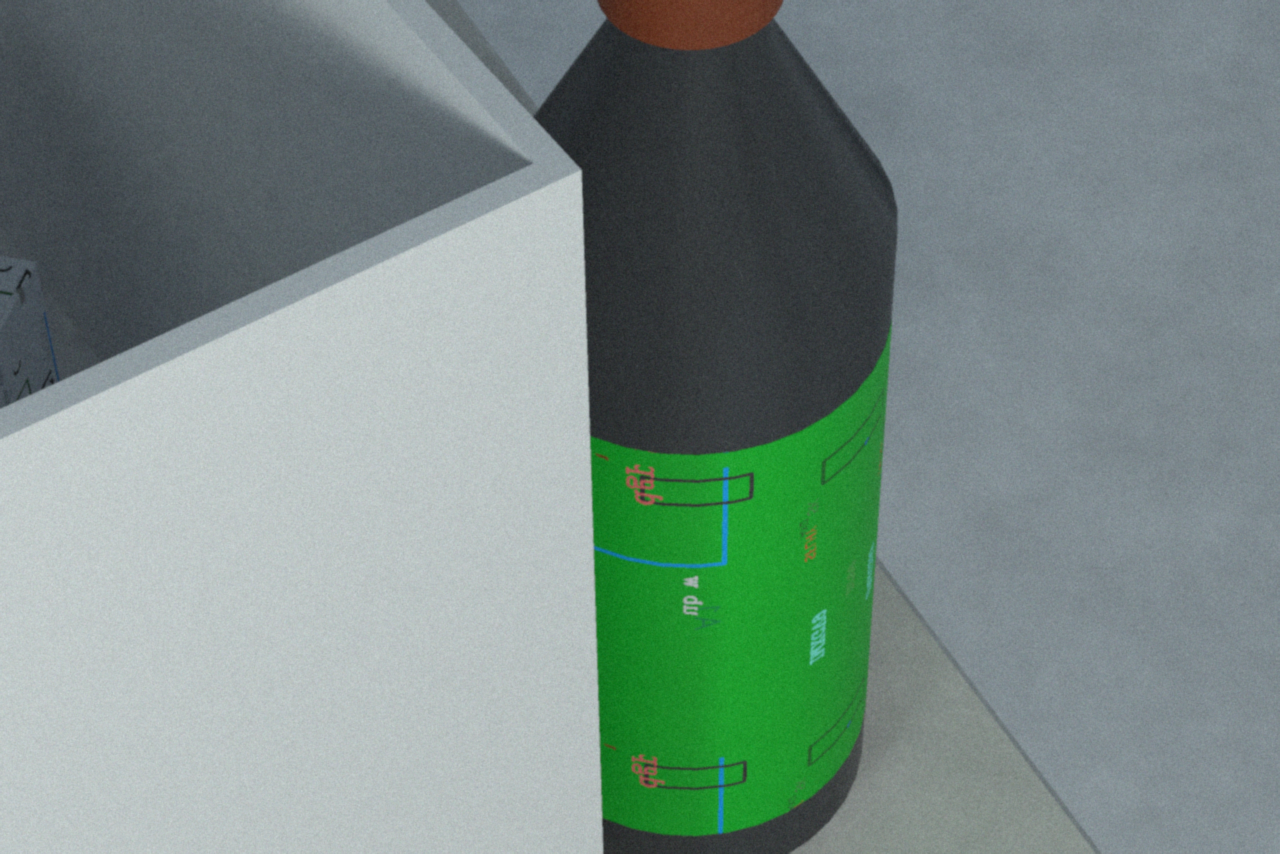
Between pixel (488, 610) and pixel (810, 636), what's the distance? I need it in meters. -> 0.098 m.
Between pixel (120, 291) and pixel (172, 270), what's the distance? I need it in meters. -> 0.045 m.
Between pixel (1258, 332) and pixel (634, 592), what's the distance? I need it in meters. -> 1.277 m.
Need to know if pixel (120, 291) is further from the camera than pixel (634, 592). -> Yes.
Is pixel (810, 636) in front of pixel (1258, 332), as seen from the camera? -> Yes.
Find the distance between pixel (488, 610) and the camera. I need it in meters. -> 0.525 m.
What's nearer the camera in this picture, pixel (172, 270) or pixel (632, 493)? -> Pixel (632, 493).
